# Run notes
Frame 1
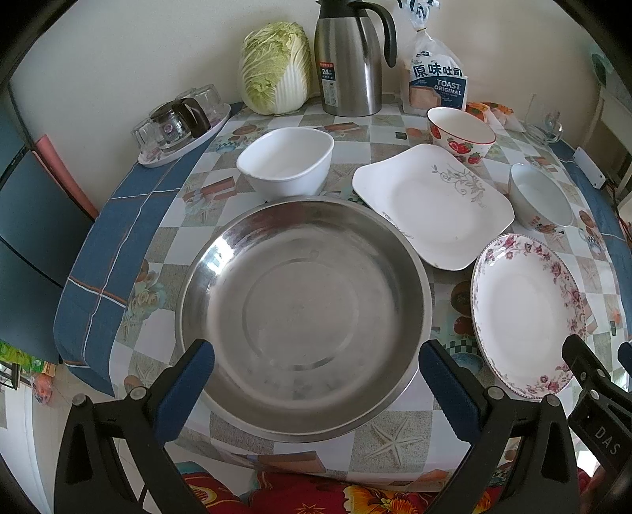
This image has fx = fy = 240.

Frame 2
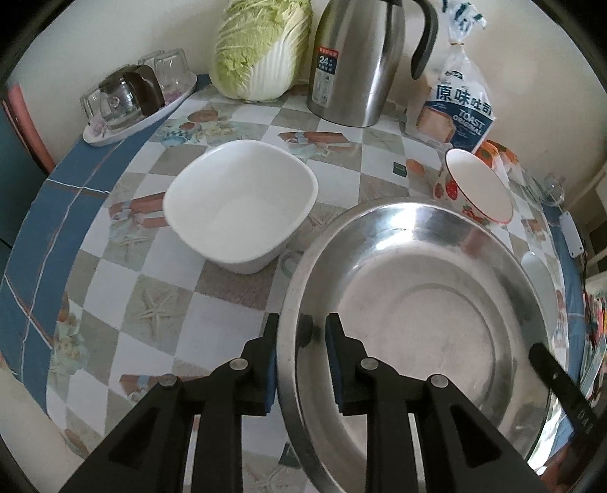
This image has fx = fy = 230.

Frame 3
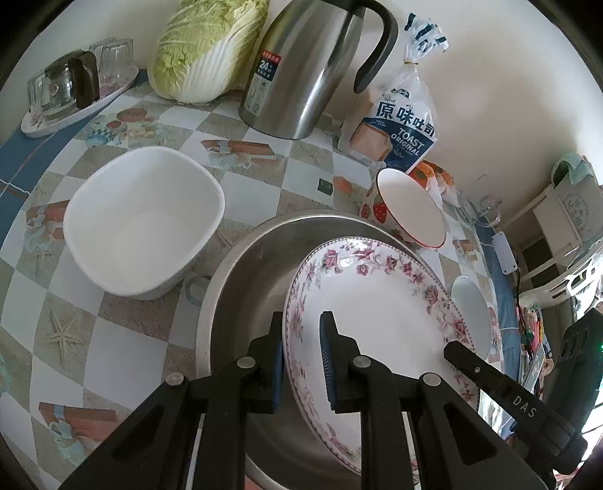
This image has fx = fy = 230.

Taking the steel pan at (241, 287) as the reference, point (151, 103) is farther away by 4.3 inches.
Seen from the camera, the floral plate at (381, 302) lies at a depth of 7.3 inches.
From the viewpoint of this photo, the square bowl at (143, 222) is 6.9 inches away.
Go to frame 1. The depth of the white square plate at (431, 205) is 10.6 inches.
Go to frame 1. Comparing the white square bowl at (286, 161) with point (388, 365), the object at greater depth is the white square bowl at (286, 161).
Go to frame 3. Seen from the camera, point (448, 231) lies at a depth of 15.1 inches.
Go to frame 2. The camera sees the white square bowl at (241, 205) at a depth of 9.1 inches.
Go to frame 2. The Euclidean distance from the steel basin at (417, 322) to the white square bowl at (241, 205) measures 7.7 inches.
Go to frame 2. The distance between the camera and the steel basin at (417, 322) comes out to 5.9 inches.
